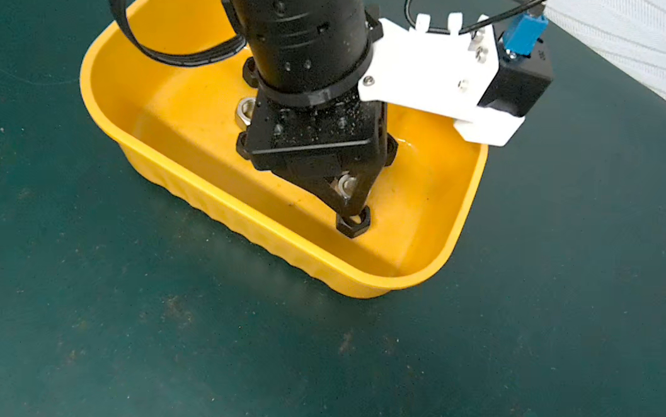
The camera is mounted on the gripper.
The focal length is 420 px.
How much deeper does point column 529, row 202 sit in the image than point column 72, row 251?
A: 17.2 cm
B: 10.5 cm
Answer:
B
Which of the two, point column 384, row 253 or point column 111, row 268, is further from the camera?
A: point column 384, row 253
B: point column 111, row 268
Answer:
A
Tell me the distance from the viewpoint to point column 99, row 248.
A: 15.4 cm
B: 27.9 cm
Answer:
B
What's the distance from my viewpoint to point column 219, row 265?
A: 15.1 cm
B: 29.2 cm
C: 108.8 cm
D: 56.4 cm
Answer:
B
